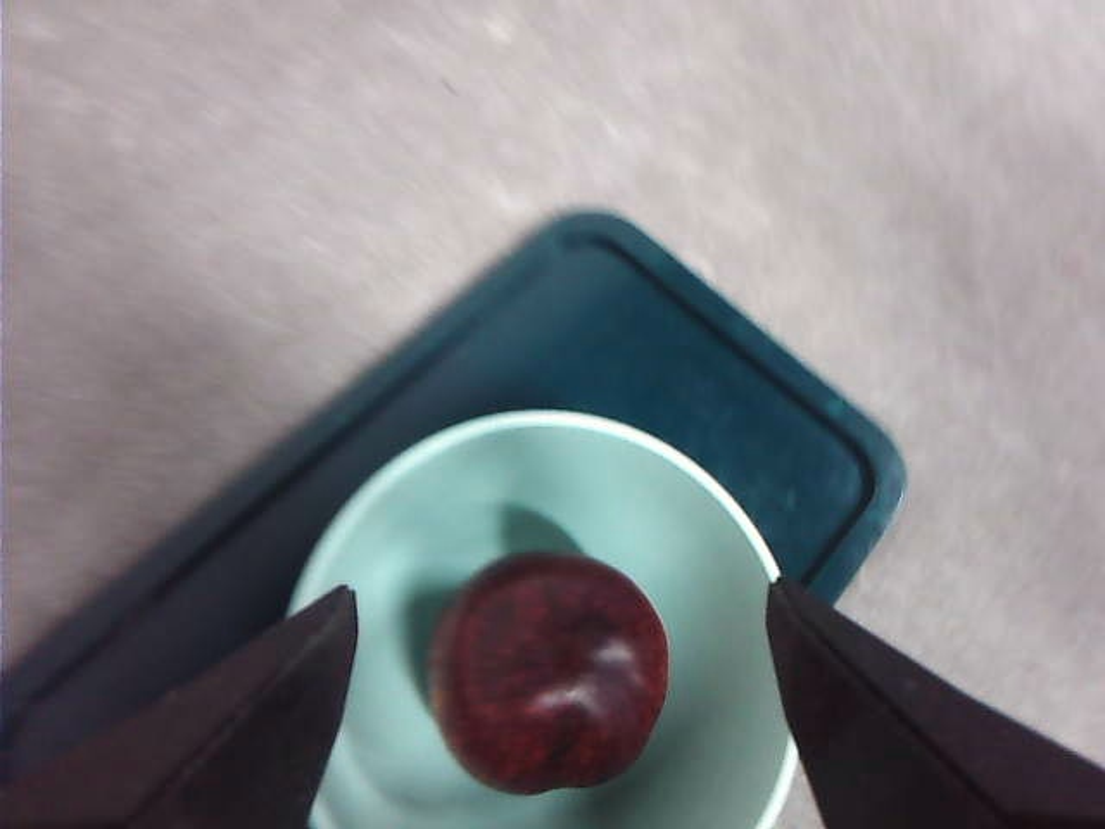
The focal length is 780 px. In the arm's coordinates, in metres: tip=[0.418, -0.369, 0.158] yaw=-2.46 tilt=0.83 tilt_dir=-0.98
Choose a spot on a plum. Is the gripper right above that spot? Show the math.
Plum: pixel (548, 672)
Where the gripper would land: (541, 672)
Error right in the picture ≈ 0.002 m
Error up in the picture ≈ 0.001 m
Picture right, in the arm's axes = (cos(yaw), sin(yaw)) = (cos(-2.46), sin(-2.46)) = (-0.777, -0.630)
Picture up, in the arm's axes = (-sin(yaw), cos(yaw)) = (0.630, -0.777)
Move = error right × picture right + error up × picture up = 0.002 × (-0.777, -0.630) + 0.001 × (0.630, -0.777) = (-0.001, -0.002) m
New position = tip + move = (0.418, -0.369) + (-0.001, -0.002) = (0.417, -0.371) m
Length of the move = √((-0.001)² + (-0.002)²) = 0.002 m
Lined up (within 0.02 m)? 0.002 < 0.02, so yes
